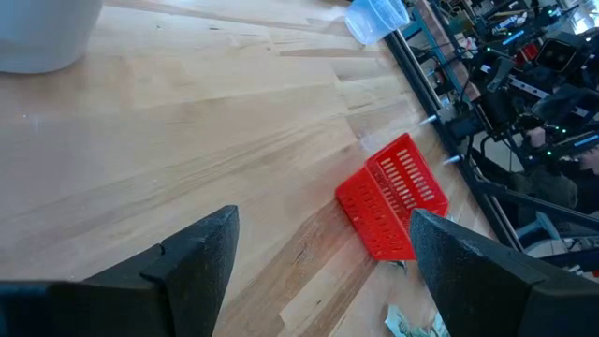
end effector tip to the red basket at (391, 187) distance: 13.0 inches
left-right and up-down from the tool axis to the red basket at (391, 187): right 4.5 inches, down 4.3 inches
